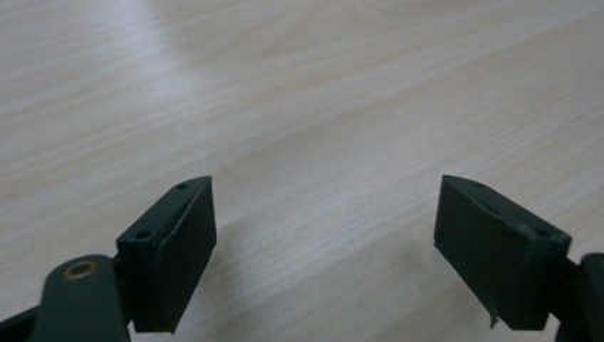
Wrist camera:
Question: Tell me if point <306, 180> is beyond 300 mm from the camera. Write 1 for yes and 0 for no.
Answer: 0

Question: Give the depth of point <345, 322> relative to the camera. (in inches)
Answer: approximately 3.9 in

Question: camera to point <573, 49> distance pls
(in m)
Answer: approximately 0.172 m

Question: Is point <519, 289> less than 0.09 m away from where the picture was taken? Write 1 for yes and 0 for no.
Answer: 1

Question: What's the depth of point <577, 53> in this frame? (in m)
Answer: approximately 0.171 m

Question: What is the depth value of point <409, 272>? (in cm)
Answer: approximately 10.8 cm

